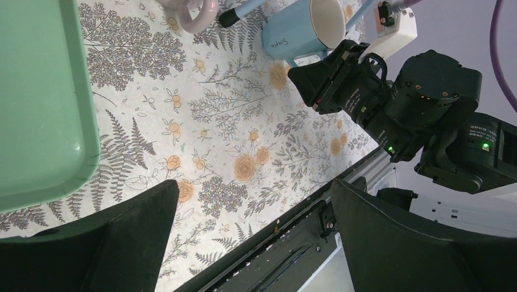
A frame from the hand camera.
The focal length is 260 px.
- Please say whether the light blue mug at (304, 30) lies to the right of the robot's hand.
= Yes.
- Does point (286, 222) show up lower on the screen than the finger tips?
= Yes.
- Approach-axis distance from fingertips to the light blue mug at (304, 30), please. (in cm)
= 27.2
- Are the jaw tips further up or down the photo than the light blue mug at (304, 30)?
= Down.
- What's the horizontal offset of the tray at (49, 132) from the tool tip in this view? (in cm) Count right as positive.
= -19.4
